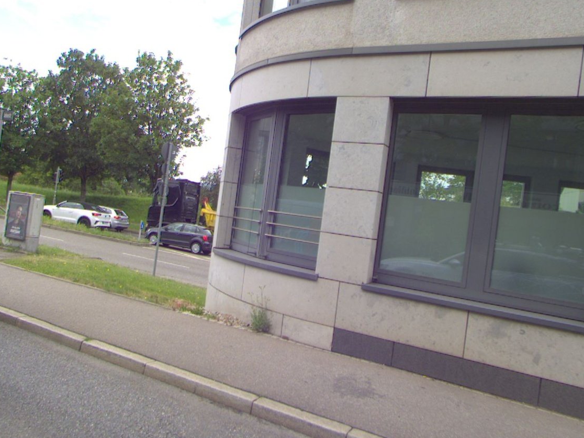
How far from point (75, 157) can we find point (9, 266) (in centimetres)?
3315

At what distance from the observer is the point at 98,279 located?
27.5 feet

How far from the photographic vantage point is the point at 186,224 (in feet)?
87.8

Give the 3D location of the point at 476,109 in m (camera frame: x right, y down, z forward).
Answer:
(1.89, -1.09, 5.50)

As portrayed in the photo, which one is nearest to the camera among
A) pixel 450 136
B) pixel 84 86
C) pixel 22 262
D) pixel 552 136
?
pixel 552 136

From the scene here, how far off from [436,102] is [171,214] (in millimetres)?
25525

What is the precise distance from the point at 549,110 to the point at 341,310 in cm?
283

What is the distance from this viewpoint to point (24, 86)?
3683cm

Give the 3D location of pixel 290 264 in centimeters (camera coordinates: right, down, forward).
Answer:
(-3, 54, 646)

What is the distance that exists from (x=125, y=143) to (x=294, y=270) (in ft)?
102

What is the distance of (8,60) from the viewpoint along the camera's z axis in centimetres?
3604

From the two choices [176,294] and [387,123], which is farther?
[176,294]

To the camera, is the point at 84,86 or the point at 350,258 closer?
the point at 350,258

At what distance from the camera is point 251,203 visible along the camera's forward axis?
787cm

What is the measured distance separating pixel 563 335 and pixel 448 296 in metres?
1.06

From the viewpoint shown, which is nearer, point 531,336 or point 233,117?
point 531,336

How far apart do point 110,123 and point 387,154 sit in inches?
1207

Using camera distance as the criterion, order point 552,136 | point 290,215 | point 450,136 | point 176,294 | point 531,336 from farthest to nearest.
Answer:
point 176,294, point 450,136, point 552,136, point 290,215, point 531,336

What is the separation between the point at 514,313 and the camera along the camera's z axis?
5.12m

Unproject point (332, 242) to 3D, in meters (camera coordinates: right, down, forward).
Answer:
(0.45, 0.26, 5.89)

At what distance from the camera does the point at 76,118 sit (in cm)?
3873

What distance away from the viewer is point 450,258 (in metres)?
5.58

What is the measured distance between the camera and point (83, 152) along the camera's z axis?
127 ft
